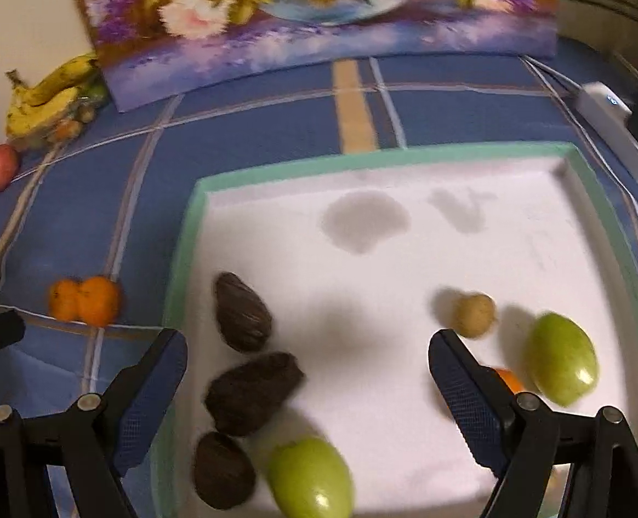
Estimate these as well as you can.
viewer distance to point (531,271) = 18.4 cm.
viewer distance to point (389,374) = 17.3 cm.
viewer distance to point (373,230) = 21.6 cm.
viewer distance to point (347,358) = 18.1 cm.
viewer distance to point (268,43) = 31.4 cm.
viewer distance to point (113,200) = 27.6 cm.
